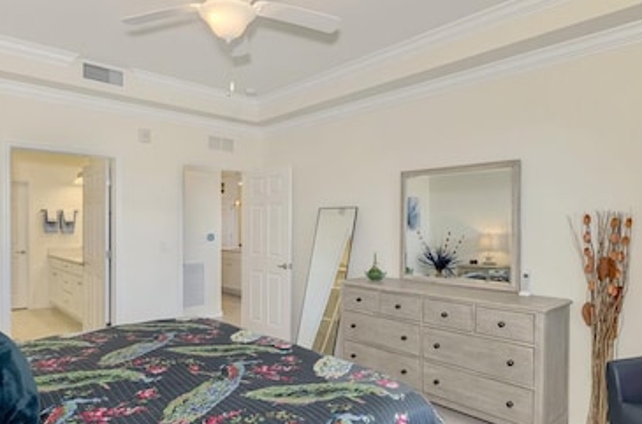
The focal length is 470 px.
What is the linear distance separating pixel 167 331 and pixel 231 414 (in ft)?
3.89

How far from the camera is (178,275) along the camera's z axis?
498 centimetres

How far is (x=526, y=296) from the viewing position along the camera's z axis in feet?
11.0

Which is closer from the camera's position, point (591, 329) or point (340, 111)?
point (591, 329)

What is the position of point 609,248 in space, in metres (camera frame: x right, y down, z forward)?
(1.77, 0.23, 3.03)

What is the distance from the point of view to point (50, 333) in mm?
5315

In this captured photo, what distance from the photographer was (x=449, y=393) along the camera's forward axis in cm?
326

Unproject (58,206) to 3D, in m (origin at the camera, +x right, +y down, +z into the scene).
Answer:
(-4.33, -0.08, 7.37)

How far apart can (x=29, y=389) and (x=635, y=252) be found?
10.7ft

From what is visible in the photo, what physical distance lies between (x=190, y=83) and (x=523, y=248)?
3.44 m

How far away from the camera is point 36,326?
5.74 meters

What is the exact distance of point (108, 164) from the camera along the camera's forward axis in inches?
179

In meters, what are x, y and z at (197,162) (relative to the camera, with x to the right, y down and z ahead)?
(-1.41, -0.55, 5.16)

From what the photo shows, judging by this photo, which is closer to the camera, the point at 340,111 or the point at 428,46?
the point at 428,46

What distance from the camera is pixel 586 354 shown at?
10.4 ft

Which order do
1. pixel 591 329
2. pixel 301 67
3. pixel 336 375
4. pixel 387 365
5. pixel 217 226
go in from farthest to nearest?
pixel 217 226, pixel 301 67, pixel 387 365, pixel 591 329, pixel 336 375

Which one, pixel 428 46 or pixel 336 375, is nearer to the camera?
pixel 336 375

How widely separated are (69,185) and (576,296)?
24.0 ft

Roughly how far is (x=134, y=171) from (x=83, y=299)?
5.29 feet

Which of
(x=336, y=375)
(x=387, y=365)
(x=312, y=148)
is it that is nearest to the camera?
(x=336, y=375)

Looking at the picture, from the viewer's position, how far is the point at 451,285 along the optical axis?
12.4 feet

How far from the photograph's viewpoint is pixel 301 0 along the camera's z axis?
9.80 ft

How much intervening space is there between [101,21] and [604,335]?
3.95 meters
